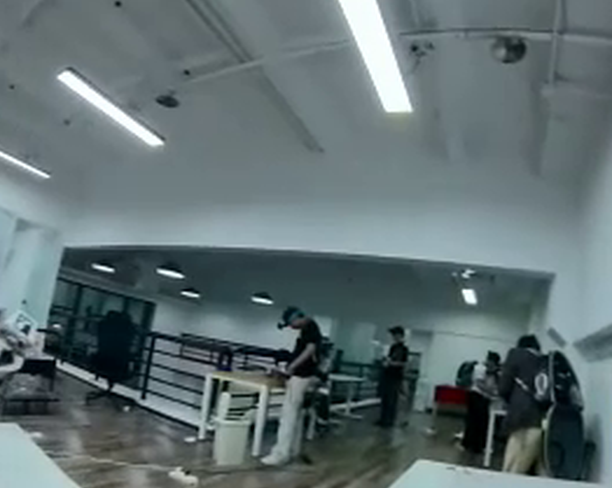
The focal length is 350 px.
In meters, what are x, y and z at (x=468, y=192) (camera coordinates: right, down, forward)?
(1.493, -0.546, 3.184)

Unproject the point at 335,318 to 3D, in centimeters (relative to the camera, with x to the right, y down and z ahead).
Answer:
(41.0, 111.9, 538.1)

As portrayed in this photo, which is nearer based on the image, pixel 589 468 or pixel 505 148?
pixel 589 468

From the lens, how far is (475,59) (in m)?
2.229

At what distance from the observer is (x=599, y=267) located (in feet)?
5.688

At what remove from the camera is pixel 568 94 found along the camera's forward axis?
6.518ft

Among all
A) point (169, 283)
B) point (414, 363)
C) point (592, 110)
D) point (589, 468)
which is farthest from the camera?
point (169, 283)

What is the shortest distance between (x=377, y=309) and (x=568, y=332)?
123.15 inches

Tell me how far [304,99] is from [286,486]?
3.285 m

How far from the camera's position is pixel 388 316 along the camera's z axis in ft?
16.580

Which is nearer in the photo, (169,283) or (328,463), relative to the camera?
(328,463)

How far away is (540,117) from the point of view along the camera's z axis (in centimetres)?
242.8

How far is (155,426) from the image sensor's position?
11.400 feet

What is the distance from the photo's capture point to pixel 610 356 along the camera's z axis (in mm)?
1599

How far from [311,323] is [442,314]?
228.3cm

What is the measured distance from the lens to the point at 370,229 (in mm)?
3503

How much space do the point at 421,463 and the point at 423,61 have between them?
2.565 metres

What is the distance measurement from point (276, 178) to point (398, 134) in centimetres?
148.1

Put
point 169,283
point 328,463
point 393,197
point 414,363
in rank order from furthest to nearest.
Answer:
point 169,283, point 414,363, point 393,197, point 328,463

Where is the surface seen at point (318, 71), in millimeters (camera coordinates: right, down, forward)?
(43, -1455, 3055)

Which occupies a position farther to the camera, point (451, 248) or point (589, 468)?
point (451, 248)

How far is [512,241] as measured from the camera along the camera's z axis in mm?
2815

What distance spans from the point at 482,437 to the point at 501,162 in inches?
122.85
